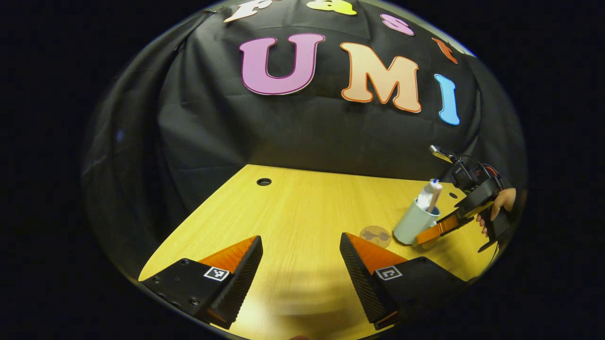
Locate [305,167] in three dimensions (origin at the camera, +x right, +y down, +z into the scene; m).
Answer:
(0.010, -0.023, 0.607)

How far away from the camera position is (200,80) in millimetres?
372

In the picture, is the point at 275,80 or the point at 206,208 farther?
the point at 275,80

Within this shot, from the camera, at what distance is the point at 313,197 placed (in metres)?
0.454

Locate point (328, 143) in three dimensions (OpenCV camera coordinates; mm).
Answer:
(96, -122, 541)

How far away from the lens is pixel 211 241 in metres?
0.253

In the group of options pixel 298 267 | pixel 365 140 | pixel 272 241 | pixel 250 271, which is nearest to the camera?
pixel 250 271

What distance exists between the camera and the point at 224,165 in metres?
0.573

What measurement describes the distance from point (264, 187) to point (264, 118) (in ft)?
0.920

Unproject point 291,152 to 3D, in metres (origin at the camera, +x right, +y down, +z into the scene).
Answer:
(-0.041, -0.090, 0.574)

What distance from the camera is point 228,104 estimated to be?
1.499 ft

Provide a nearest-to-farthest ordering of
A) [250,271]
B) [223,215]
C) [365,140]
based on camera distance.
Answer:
[250,271], [223,215], [365,140]

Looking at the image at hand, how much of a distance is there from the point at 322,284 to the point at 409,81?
73.8cm

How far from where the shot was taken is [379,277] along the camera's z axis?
0.193 ft

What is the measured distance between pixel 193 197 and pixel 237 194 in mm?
355

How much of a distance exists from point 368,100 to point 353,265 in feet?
1.752

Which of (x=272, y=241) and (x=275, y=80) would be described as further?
(x=275, y=80)

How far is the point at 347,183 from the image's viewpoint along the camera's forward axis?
0.541 meters

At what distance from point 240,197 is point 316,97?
439 mm

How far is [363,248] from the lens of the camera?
0.107 metres

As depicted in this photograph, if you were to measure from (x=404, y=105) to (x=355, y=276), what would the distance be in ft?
2.003

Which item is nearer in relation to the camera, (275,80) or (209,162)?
(275,80)

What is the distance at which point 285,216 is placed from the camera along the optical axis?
36.4cm
